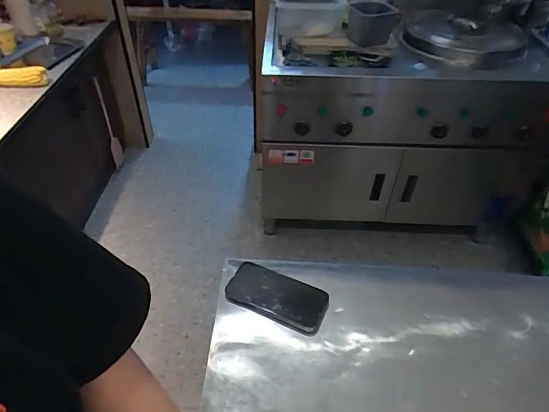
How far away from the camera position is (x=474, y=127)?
1.261 meters

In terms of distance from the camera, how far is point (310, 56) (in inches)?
49.14

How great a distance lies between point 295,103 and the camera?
1.258 metres

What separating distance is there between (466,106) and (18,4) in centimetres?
176.7

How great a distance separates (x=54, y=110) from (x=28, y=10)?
0.442m

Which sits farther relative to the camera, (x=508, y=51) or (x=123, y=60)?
(x=123, y=60)

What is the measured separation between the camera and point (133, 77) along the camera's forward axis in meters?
2.157

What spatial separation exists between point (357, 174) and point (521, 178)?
0.541 metres

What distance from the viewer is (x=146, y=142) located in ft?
7.475

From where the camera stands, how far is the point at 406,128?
4.138ft

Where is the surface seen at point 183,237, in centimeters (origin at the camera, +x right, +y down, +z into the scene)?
(-39.1, 13.4, 170.3)

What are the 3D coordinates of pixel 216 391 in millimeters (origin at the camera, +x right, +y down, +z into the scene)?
(-77, 248, 531)

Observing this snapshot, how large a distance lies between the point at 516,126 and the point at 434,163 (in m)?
0.255

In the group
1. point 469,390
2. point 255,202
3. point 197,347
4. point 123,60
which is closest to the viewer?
point 469,390

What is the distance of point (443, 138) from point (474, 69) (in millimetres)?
225

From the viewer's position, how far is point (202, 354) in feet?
4.478

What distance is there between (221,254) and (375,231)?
650 mm

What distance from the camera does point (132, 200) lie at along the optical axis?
6.371 feet

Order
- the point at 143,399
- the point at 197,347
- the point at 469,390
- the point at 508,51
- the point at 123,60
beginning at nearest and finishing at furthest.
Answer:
the point at 143,399
the point at 469,390
the point at 508,51
the point at 197,347
the point at 123,60

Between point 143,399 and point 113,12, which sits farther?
point 113,12

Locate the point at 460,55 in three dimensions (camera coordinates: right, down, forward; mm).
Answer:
(571, -464, 1262)

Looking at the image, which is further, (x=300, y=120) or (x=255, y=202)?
(x=255, y=202)

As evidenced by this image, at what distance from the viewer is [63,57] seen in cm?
168.8
